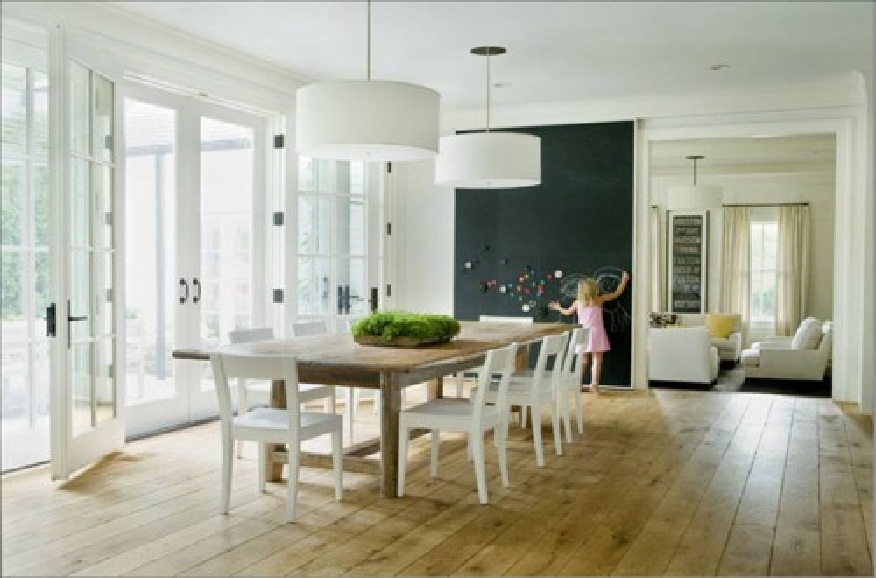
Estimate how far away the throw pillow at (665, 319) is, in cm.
1069.9
